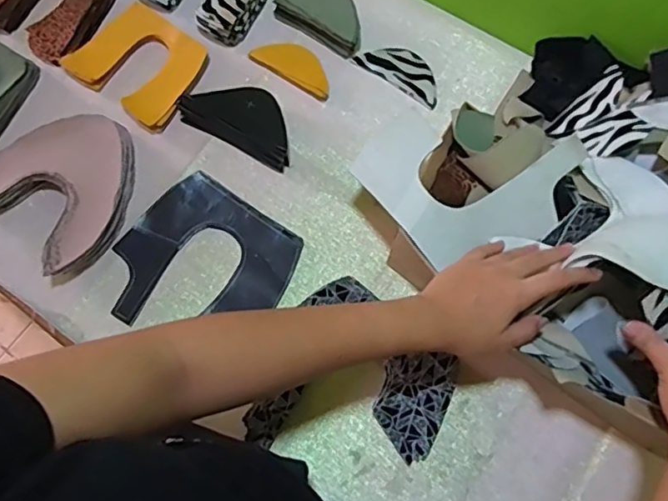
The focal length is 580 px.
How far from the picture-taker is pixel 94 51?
28.02 inches

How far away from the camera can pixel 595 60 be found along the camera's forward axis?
645 mm

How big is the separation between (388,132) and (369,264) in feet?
0.50

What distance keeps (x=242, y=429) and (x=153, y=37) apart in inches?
19.41

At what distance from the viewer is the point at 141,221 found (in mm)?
646

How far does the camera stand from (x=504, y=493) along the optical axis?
57.2cm

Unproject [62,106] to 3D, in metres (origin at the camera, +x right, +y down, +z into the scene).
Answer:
(-0.341, -0.181, 0.697)

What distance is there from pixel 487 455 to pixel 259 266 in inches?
11.75

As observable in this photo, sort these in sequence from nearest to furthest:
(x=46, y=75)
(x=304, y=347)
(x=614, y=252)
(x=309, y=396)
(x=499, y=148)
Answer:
1. (x=304, y=347)
2. (x=614, y=252)
3. (x=499, y=148)
4. (x=309, y=396)
5. (x=46, y=75)

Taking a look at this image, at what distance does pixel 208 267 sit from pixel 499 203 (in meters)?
0.31

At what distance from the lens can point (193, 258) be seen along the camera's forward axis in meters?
0.64

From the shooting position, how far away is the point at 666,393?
0.45 meters

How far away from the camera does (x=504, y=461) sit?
581mm

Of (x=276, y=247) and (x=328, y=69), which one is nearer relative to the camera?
(x=276, y=247)

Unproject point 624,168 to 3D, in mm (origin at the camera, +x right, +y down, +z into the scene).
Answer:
(281, -80, 577)

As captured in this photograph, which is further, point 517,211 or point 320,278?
point 320,278

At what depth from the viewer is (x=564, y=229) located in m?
0.56

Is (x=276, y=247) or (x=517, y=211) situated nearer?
(x=517, y=211)

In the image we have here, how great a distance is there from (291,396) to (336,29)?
1.421 ft

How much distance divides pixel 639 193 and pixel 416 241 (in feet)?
0.71

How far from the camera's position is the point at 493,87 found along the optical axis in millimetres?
698

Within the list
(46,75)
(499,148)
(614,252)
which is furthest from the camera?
(46,75)

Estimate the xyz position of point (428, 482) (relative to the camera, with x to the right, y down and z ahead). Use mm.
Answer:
(90, 224, 575)
